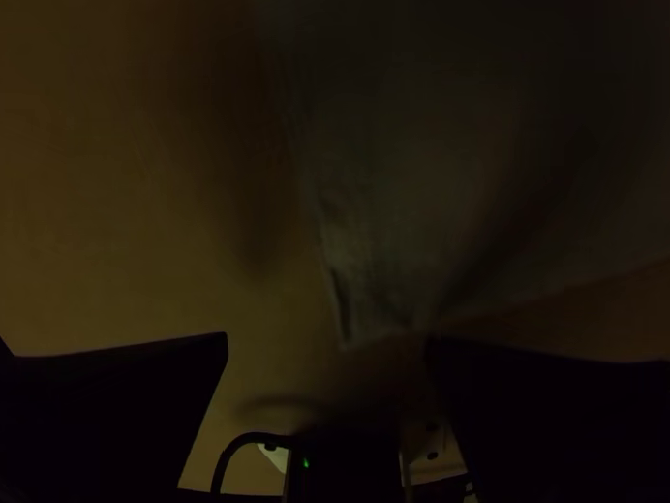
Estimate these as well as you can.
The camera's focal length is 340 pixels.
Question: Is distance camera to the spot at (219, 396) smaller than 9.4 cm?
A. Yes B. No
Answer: B

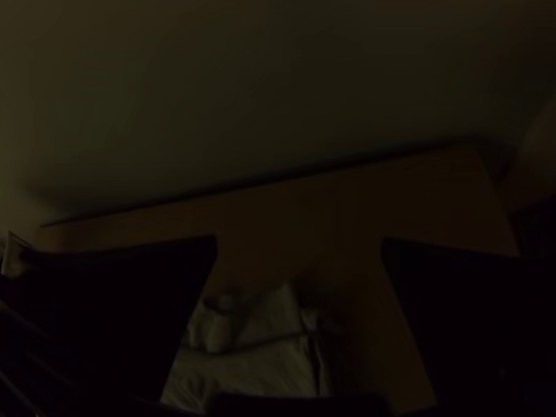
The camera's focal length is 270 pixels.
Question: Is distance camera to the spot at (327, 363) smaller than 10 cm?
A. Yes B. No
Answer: B

